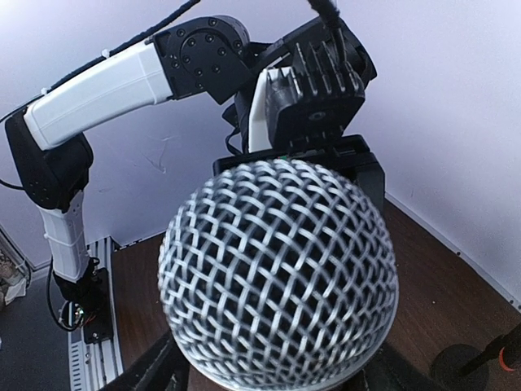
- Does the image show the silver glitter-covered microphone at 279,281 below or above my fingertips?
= above
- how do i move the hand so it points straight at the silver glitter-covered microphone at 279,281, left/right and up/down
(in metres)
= right: 0.002, up: 0.047
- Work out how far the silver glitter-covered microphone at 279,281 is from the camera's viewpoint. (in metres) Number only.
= 0.057
